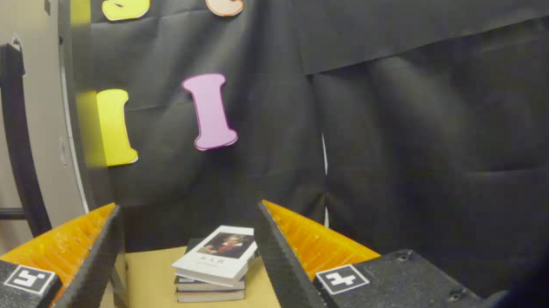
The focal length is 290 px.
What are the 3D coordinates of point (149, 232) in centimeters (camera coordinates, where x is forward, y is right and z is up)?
(88.1, -41.3, -33.9)

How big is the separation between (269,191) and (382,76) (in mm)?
580

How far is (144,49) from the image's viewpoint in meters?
0.811

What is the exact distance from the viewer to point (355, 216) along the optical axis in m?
0.952

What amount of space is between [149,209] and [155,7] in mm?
838

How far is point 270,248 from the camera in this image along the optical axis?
0.423 feet

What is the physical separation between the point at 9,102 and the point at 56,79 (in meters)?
0.315

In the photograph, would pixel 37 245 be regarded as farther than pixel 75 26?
No

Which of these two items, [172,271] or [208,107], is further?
[208,107]

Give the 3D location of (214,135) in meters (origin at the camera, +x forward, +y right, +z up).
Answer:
(0.902, -0.197, 0.068)

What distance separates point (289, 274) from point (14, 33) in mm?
293

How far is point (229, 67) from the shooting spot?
891 millimetres

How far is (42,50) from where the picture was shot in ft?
0.771

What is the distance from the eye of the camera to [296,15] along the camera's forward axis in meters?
0.908

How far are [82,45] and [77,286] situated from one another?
0.582 meters

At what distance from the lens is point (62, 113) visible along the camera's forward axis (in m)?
0.335

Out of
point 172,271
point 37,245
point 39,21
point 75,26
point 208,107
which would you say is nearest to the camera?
point 37,245

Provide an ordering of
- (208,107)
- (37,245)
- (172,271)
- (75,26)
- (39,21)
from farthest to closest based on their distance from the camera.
1. (208,107)
2. (172,271)
3. (75,26)
4. (39,21)
5. (37,245)

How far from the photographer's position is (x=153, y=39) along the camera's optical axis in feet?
2.684

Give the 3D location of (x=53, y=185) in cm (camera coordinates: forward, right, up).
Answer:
(24.8, -25.0, -5.7)

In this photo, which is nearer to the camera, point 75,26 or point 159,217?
point 75,26

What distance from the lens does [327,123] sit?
964 millimetres

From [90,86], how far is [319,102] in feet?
2.435
